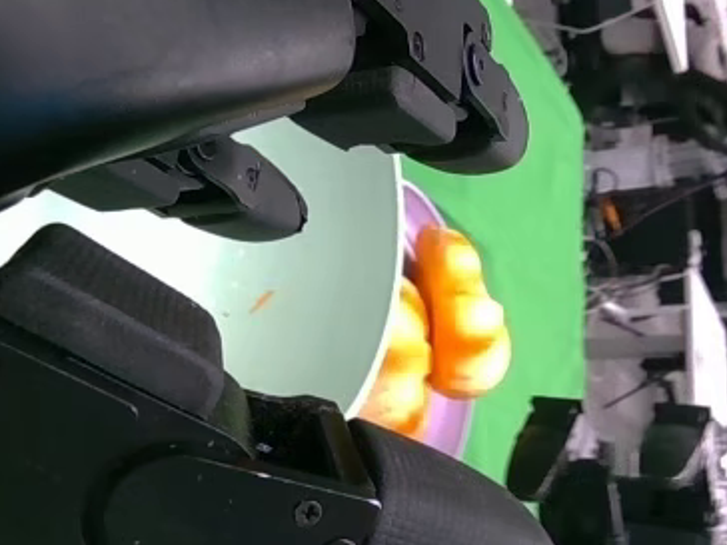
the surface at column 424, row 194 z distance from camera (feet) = 2
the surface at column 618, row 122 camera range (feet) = 7
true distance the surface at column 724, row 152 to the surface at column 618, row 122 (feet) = 1
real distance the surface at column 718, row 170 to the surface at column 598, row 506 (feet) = 9
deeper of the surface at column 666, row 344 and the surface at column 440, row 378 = surface at column 666, row 344
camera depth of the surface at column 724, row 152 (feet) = 7
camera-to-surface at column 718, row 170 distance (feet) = 9
